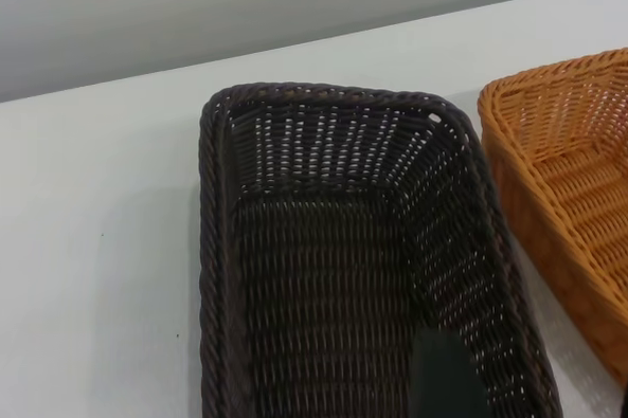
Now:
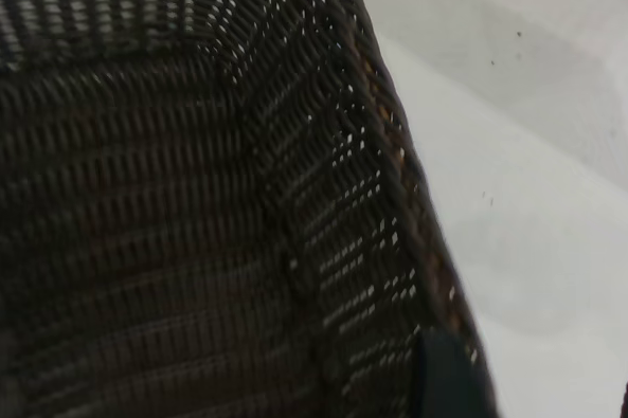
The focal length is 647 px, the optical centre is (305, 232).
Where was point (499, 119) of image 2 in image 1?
hidden
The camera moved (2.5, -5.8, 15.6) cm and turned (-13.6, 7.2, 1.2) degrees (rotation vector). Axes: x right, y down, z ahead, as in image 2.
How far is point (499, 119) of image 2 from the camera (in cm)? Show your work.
In image 1: hidden, so can't triangulate
Depth ≈ 40.2 cm
